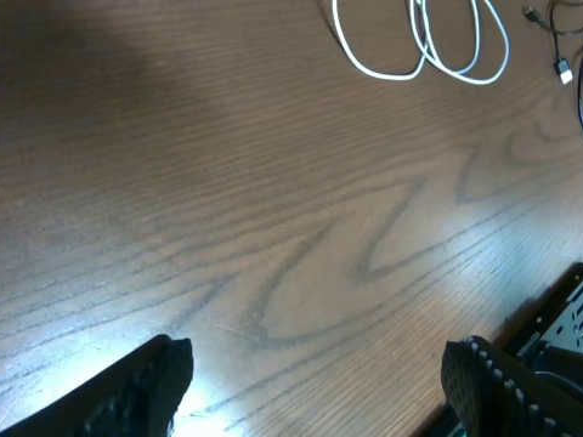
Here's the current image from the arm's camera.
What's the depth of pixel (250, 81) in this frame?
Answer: About 0.252 m
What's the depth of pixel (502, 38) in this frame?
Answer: About 0.409 m
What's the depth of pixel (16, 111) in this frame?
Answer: About 0.189 m
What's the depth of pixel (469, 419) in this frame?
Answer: About 0.087 m
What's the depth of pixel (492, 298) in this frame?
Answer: About 0.395 m
